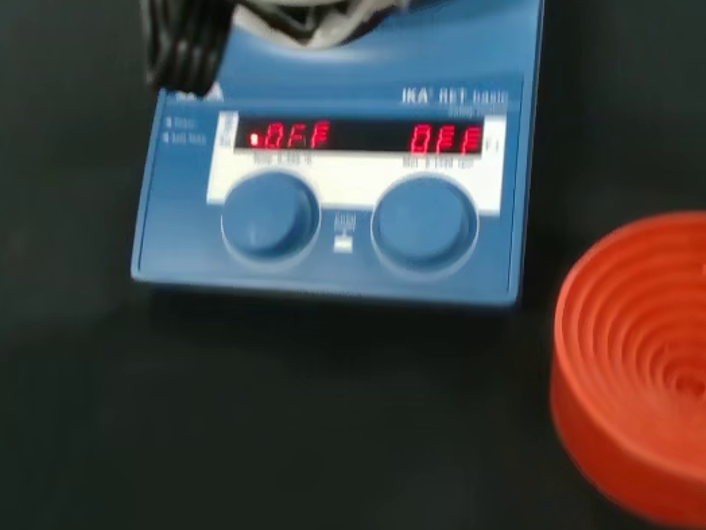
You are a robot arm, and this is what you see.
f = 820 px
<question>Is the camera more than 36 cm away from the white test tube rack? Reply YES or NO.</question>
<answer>I don't see the white test tube rack anywhere in the frame.</answer>
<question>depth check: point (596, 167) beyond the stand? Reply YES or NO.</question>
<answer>YES</answer>
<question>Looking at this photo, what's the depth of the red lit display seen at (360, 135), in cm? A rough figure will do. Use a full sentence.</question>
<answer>The distance between the camera and the red lit display seen at (360, 135) comes out to 33 cm.</answer>
